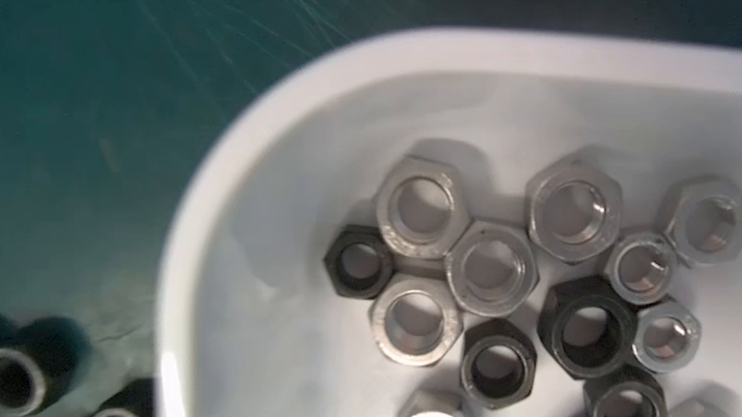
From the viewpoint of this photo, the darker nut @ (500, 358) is 145 millimeters away.
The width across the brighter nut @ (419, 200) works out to 25 millimeters.
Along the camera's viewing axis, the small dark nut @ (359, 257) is 141 millimeters out.
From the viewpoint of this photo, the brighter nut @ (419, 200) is 135 millimeters away.
